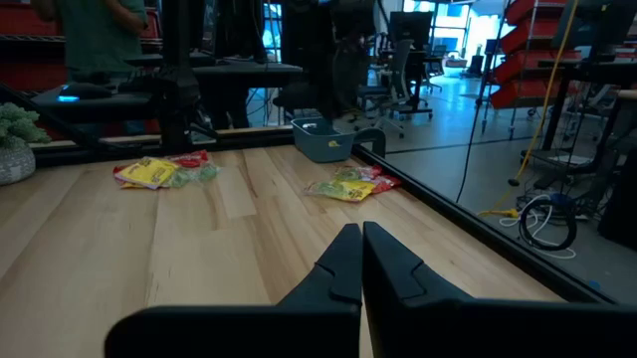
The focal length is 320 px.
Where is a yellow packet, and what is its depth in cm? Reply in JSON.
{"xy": [343, 190], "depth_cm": 53.0}
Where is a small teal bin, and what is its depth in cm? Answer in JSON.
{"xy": [323, 144], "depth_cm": 65.9}
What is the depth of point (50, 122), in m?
0.588
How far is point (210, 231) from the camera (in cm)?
41.9
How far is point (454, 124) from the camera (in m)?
4.553
